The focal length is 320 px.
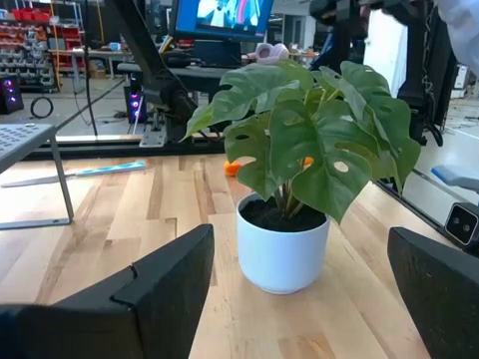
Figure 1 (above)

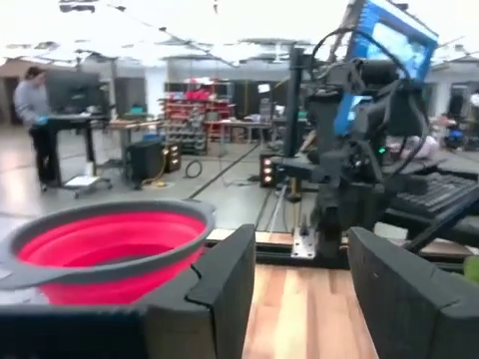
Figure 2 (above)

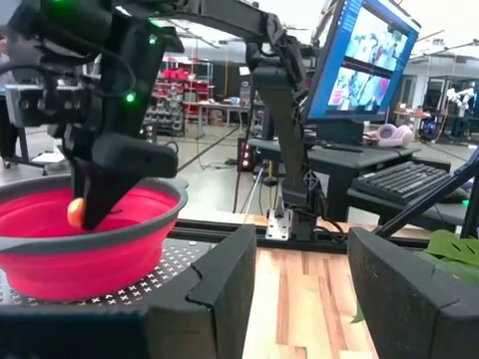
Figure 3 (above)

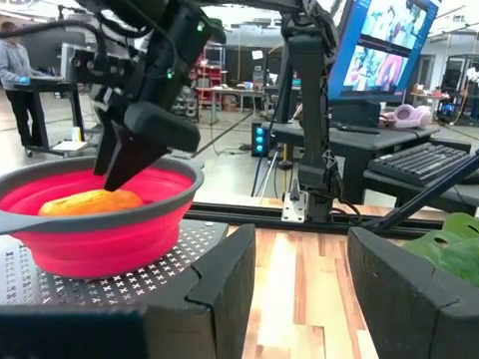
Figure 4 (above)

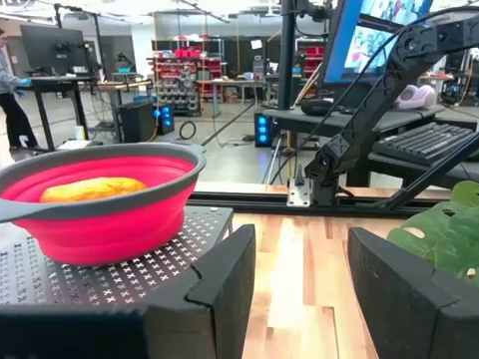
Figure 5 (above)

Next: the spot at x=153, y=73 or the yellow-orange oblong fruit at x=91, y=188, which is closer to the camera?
The yellow-orange oblong fruit at x=91, y=188
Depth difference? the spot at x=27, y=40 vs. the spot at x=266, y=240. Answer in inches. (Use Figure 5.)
116.6 inches
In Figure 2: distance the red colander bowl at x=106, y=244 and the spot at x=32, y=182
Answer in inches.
186.8 inches
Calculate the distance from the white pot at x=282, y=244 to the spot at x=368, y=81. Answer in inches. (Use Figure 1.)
6.2 inches
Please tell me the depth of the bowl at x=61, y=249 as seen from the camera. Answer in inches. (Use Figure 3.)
10.2 inches
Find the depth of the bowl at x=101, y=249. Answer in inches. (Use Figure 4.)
11.3 inches
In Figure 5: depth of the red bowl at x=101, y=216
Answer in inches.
10.5 inches
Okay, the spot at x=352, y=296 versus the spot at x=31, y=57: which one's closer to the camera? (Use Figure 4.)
The spot at x=352, y=296
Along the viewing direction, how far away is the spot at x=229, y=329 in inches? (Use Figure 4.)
2.8 inches
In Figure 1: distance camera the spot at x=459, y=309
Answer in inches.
2.6 inches
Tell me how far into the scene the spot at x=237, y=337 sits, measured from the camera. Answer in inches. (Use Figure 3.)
3.1 inches
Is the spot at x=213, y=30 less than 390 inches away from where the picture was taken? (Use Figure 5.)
Yes
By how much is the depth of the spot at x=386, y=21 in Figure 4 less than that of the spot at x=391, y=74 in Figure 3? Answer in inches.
10.8 inches
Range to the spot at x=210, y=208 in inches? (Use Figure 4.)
30.7 inches
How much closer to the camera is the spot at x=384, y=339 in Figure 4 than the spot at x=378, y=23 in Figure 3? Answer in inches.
36.4 inches
